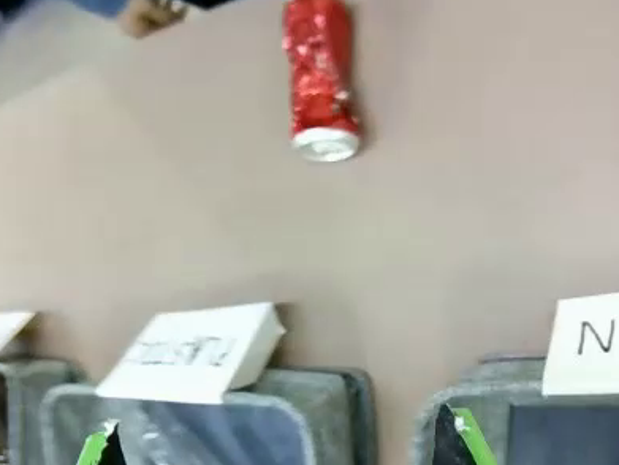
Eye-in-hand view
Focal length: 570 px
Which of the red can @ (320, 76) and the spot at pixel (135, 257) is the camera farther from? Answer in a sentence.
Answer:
The spot at pixel (135, 257) is the more distant one.
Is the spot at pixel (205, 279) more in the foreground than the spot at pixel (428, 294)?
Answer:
No
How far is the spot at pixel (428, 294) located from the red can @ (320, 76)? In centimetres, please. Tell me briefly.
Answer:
About 18.2 cm.
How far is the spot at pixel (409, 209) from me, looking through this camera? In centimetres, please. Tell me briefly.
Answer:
Approximately 43.4 cm.
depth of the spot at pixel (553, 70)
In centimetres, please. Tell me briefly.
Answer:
Roughly 38.8 cm.
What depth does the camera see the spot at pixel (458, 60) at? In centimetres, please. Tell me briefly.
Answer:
Looks like 42.4 cm.
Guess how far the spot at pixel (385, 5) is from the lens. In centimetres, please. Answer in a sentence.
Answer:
It's 45.8 cm away.
